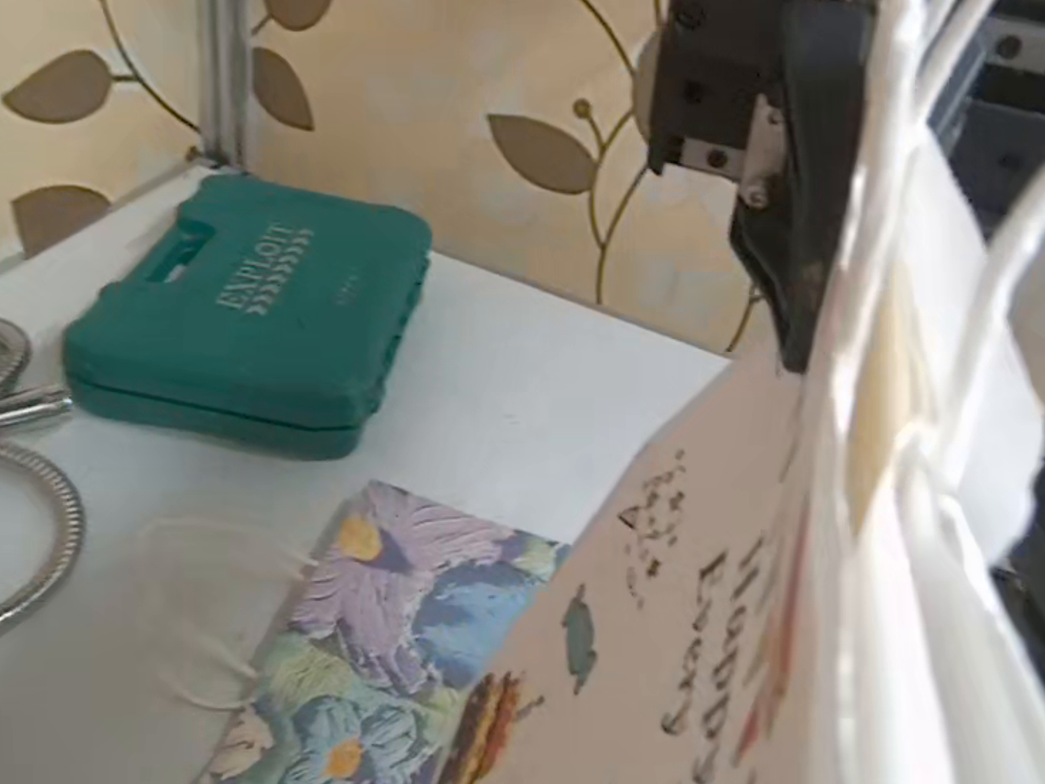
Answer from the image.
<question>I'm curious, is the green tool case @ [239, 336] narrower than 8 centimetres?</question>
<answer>no</answer>
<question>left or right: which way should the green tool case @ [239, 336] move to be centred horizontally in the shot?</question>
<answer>right</answer>
